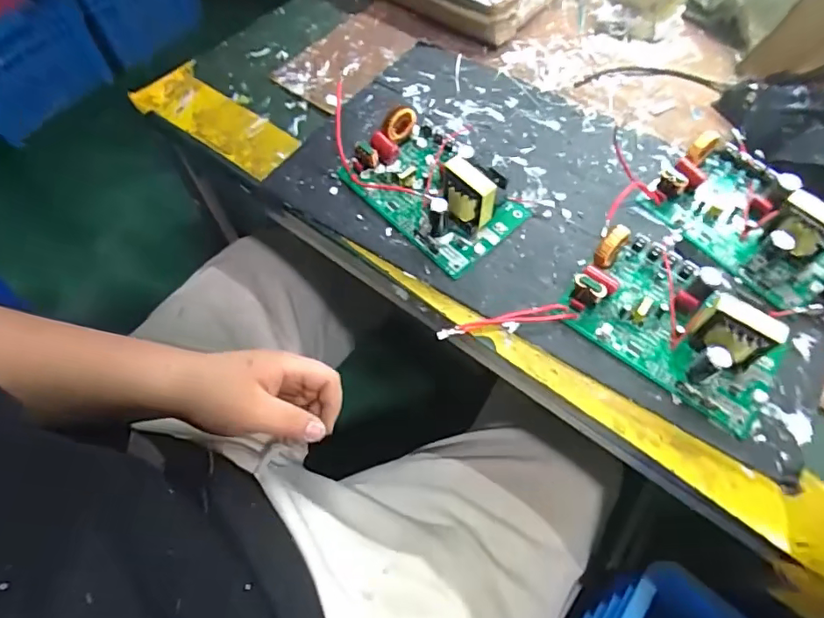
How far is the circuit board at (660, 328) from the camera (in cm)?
37.6
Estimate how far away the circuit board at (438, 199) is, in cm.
44.0
